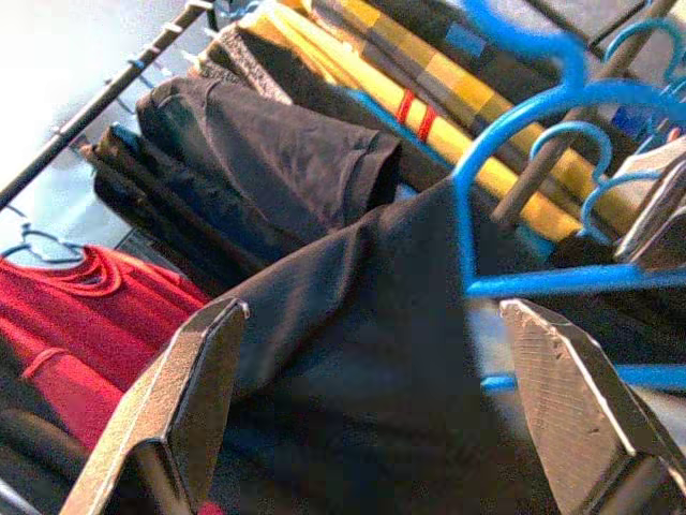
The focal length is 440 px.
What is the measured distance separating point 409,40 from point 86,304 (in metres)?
0.490

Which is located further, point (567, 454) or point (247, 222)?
point (247, 222)

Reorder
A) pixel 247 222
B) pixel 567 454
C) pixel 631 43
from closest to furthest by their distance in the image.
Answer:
pixel 567 454 → pixel 631 43 → pixel 247 222

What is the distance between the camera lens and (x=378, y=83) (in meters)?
0.442

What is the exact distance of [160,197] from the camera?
0.493m

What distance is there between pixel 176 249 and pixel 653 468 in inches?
21.18

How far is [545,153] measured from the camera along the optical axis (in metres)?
0.314

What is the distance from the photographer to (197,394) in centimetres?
7.6

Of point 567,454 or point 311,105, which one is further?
point 311,105

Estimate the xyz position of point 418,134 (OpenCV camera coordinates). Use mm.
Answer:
(72, -118, 429)

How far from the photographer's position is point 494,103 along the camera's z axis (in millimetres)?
428

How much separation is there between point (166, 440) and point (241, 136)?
0.376m

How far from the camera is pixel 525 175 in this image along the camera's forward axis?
1.019ft

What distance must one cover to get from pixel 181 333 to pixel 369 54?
424 mm

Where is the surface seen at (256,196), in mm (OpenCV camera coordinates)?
(-87, -57, 430)

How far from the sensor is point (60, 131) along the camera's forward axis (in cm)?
55.2

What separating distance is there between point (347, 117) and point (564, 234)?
23.1 centimetres

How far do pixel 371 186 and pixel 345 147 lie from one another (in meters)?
0.044

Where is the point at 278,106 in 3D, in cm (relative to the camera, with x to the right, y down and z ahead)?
(-6.1, -13.4, 39.5)

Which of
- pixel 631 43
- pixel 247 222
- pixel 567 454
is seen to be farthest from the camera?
pixel 247 222

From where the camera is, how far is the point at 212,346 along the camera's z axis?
84 mm

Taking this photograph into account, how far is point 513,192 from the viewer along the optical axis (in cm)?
31.0
